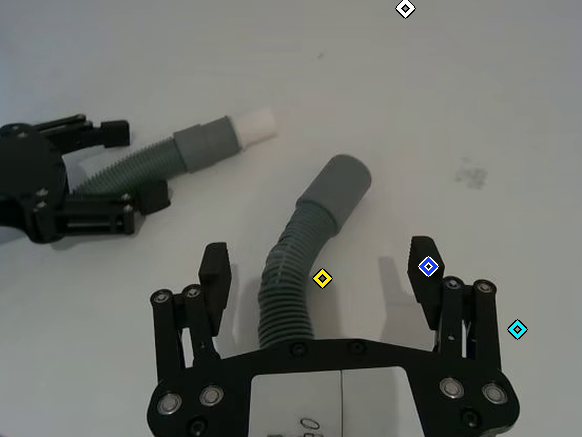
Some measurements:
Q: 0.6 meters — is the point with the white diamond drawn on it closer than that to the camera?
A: Yes.
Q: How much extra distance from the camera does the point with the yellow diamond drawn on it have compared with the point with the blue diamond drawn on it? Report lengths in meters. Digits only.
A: 0.045
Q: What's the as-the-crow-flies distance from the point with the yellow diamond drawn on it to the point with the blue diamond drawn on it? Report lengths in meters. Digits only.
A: 0.060
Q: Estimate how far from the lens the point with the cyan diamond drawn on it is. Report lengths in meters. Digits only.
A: 0.176
